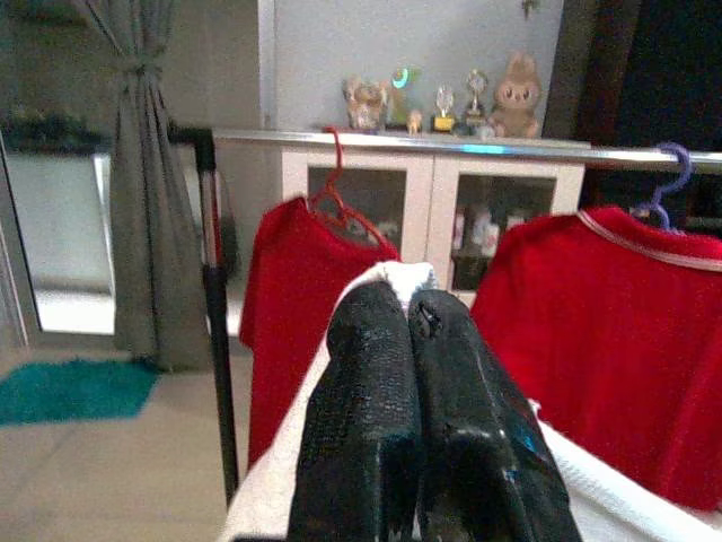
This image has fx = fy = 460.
How far away from the viewer does the spot at pixel column 641, row 245 sit? Tell me briefly.
It's about 54.6 centimetres away.
How far away from the viewer does the spot at pixel column 319, row 405 sit? Tell me briefly.
It's about 6.6 centimetres away.
How far away from the viewer does the spot at pixel column 539, row 243 sit? Tell me briefly.
It's about 62.5 centimetres away.
How far away from the viewer does the spot at pixel column 459, row 234 sit? Tell me briefly.
It's about 116.0 centimetres away.
How far away from the viewer does the spot at pixel column 440, row 340 sit? Tell me briefly.
It's about 7.3 centimetres away.
How far away from the viewer does the spot at pixel column 5, row 308 sit? Tell me briefly.
It's about 145.6 centimetres away.
